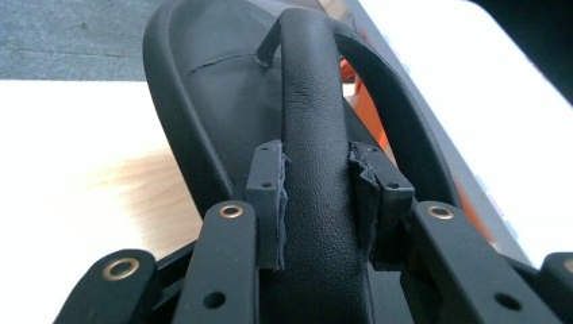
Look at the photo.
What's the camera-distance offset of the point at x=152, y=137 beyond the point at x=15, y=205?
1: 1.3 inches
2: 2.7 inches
2
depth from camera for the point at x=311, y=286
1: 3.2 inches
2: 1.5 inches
1
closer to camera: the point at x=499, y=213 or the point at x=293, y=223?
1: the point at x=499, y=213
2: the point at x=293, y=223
2
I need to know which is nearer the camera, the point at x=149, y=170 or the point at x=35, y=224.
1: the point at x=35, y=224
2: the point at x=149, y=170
1
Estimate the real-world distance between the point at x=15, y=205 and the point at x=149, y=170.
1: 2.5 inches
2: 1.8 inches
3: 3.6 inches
3
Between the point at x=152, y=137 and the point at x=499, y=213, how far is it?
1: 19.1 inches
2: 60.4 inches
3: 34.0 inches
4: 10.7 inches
4
